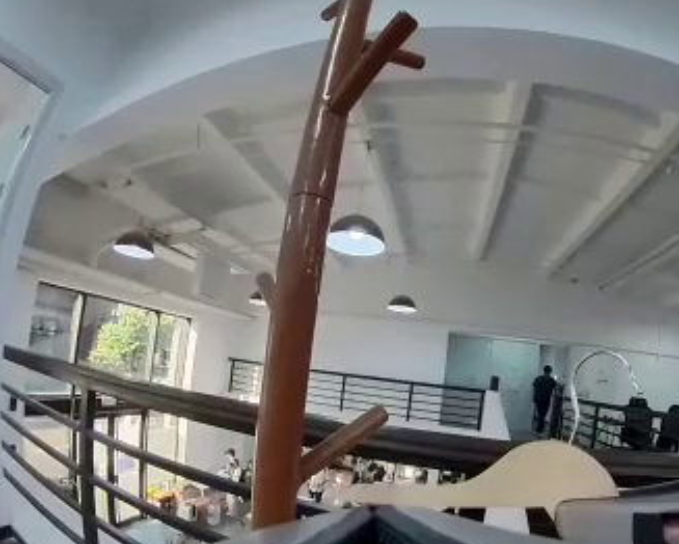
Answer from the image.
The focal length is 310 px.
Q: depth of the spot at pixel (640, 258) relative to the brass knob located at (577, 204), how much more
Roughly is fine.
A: Can't see any brass knob.
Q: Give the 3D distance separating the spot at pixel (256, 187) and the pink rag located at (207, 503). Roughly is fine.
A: Not in frame.
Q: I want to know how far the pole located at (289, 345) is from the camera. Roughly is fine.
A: 0.2 metres.
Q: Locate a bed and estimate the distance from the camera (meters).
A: Bed not visible.
